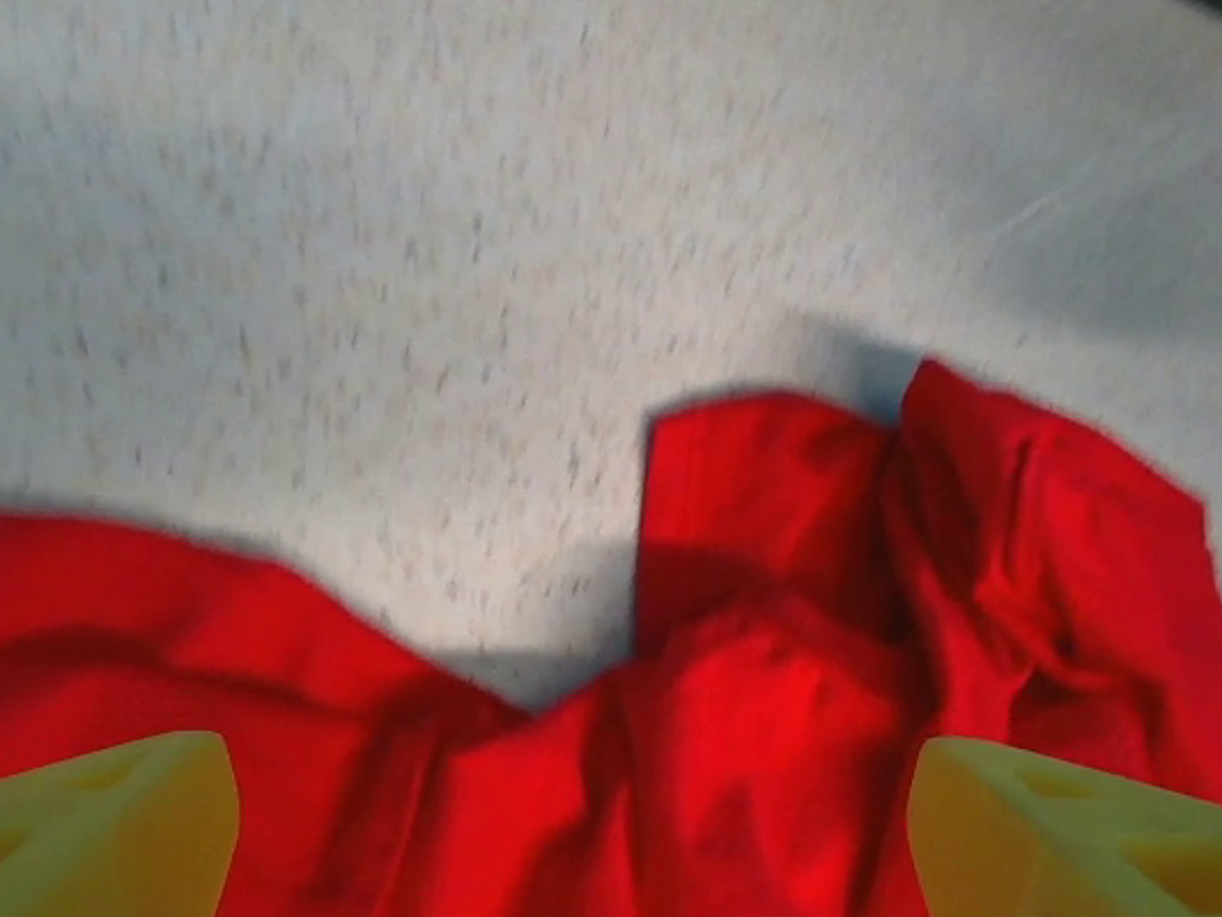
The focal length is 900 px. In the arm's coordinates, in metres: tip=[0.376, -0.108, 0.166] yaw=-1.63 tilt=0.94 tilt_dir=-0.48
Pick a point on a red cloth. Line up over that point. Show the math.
Red cloth: pixel (683, 835)
Where the gripper would land: (283, 783)
Error right in the picture ≈ 0.091 m
Error up in the picture ≈ -0.011 m
Picture right, in the arm's axes = (cos(yaw), sin(yaw)) = (cos(-1.63), sin(-1.63)) = (-0.059, -0.998)
Picture up, in the arm's axes = (-sin(yaw), cos(yaw)) = (0.998, -0.059)
Move = error right × picture right + error up × picture up = 0.091 × (-0.059, -0.998) + (-0.011) × (0.998, -0.059) = (-0.016, -0.090) m
Goal = tip + move = (0.376, -0.108) + (-0.016, -0.090) = (0.360, -0.198) m
Length of the move = √((-0.016)² + (-0.090)²) = 0.091 m
Lined up to begin with (within 0.02 m)? 0.091 ≥ 0.02, so no
